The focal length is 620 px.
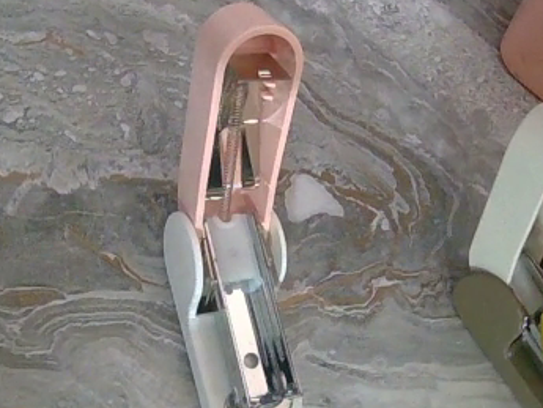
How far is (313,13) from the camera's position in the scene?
250 mm

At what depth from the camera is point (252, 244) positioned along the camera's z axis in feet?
0.557

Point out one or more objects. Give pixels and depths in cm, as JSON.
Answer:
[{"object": "pink stapler", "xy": [241, 229], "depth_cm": 17.0}]

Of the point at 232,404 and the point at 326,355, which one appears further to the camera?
the point at 326,355

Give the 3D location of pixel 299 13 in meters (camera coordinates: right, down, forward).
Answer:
(0.011, -0.076, 0.247)

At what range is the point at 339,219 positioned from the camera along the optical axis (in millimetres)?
211

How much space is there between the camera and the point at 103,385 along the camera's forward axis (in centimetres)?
16.0

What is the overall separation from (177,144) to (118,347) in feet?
0.222

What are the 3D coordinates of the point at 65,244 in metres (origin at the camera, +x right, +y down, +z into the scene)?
(-0.057, 0.011, 0.172)

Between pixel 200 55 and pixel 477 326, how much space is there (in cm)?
13.0

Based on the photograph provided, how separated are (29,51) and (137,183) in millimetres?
55

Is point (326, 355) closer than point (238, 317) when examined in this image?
No

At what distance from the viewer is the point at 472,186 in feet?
0.796

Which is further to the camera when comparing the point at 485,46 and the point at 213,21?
the point at 485,46

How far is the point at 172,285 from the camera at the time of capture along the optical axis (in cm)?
17.4

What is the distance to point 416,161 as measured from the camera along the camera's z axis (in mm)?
237

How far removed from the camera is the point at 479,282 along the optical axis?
0.651 ft
